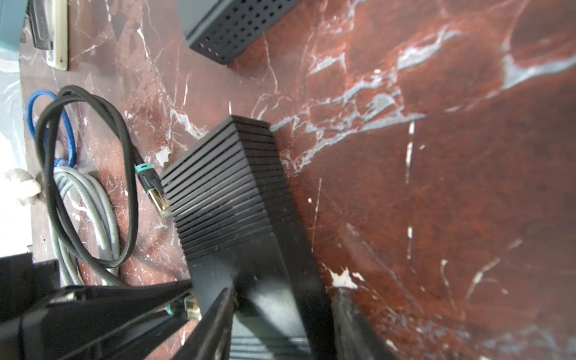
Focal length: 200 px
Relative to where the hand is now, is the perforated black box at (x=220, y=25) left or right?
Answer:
Left.
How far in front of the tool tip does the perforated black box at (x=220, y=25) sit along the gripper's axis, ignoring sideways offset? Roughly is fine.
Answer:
About 2 in.
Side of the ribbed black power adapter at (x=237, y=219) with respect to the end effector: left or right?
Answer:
Left.
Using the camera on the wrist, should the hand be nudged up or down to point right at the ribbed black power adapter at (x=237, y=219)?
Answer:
Up.
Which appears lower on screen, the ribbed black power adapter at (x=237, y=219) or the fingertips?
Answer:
The fingertips.
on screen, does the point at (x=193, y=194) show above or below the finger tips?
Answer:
Above.
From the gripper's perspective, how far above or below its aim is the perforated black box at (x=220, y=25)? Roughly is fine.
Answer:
4 in up.
